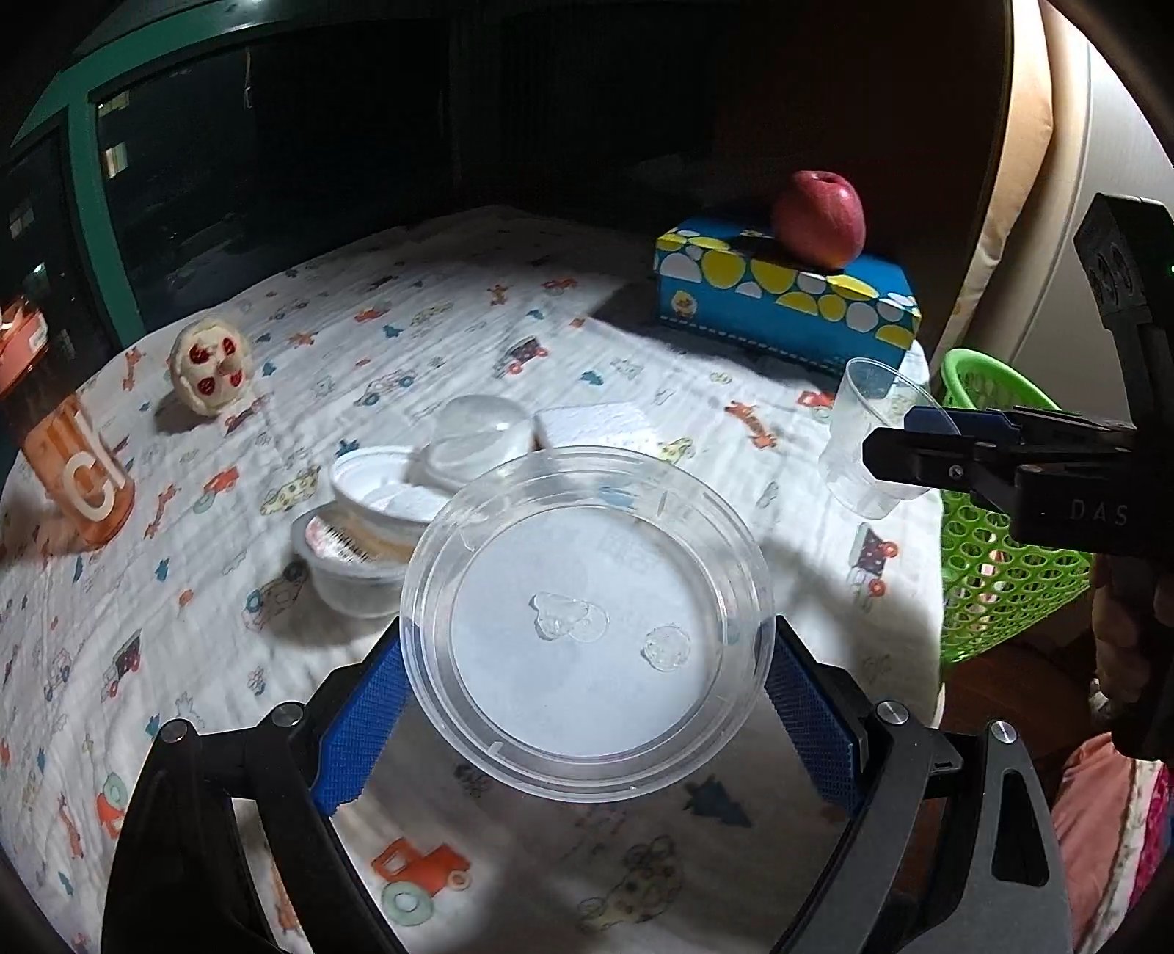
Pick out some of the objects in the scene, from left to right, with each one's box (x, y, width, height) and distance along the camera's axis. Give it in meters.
1. round plastic container: [291, 503, 121, 116], 0.163 m
2. round plastic container: [330, 446, 121, 97], 0.214 m
3. round plastic container: [401, 448, 373, 354], 0.117 m
4. round plastic container: [423, 395, 111, 97], 0.232 m
5. blue tissue box: [655, 216, 266, 159], 0.317 m
6. red apple: [771, 170, 95, 101], 0.253 m

